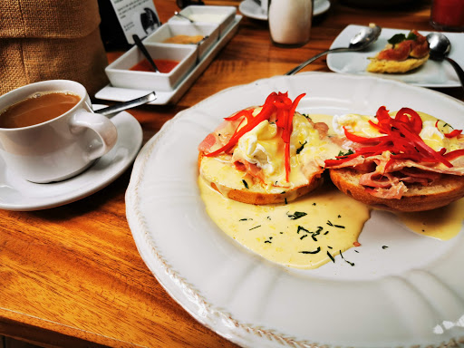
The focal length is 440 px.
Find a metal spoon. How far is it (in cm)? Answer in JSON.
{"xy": [353, 45], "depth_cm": 53.3}
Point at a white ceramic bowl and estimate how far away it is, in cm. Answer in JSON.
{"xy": [149, 77], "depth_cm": 46.9}
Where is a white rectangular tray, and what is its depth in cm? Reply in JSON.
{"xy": [182, 85], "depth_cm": 48.6}
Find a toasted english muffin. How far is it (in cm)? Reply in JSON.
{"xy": [248, 184], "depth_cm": 35.9}
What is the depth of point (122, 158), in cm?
38.0
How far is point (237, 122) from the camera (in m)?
0.39
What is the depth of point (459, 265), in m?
0.30
